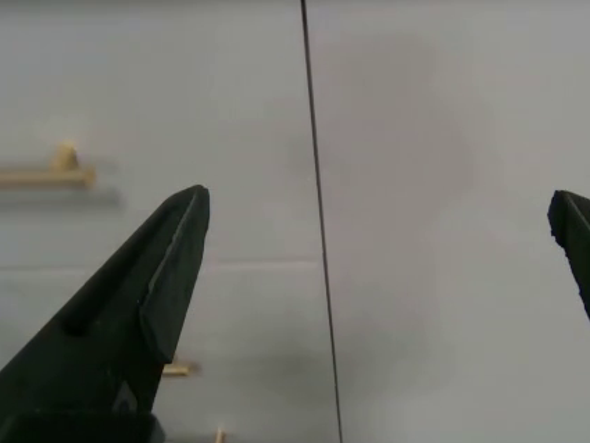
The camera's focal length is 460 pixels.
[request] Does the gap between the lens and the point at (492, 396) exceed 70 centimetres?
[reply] no
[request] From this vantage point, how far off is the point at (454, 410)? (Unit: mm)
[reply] Estimated at 564 millimetres.
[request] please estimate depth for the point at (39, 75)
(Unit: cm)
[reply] Looks like 24 centimetres.
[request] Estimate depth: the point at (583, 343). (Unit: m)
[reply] That's 0.44 metres.
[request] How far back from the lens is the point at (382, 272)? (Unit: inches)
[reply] The point at (382, 272) sits about 14 inches away.
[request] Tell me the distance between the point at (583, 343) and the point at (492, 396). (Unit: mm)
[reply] It comes to 142 millimetres.
